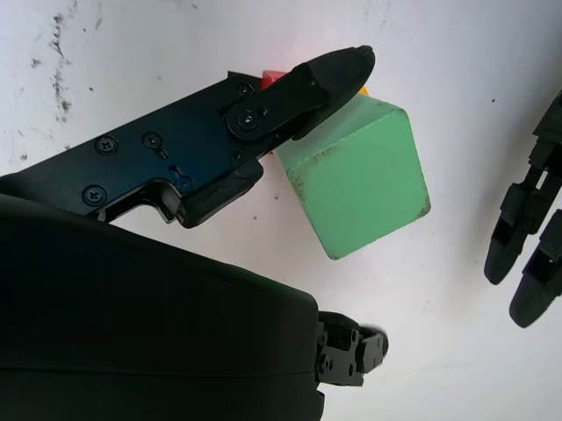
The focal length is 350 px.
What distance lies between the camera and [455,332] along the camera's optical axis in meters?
0.402

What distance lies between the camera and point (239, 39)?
23.0 centimetres

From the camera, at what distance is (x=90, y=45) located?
0.215m

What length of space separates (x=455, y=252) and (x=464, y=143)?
0.375 feet

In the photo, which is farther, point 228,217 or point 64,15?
point 228,217

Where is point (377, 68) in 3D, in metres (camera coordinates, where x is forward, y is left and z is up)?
(0.257, -0.066, 0.107)

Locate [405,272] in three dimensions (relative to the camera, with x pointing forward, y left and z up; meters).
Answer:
(0.348, -0.118, -0.061)

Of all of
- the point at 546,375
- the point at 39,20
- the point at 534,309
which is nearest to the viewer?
the point at 39,20

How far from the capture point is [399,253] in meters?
0.336

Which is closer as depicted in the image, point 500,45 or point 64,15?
point 64,15

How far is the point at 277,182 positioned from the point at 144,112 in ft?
0.362

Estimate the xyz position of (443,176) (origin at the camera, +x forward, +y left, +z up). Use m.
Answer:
(0.309, -0.139, 0.031)

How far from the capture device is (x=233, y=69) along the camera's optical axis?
23.7 cm

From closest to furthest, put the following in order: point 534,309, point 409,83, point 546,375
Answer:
point 409,83 → point 534,309 → point 546,375

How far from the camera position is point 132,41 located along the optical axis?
0.718ft

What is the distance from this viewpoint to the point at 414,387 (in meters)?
0.431

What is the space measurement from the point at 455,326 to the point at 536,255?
14.4 cm

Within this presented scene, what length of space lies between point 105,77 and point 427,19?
228 mm

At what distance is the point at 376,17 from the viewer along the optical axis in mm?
241

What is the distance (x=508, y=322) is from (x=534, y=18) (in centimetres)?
32.9

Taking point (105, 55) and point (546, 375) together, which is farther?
point (546, 375)

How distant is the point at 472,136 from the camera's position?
298 mm

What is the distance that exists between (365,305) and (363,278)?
0.117 ft
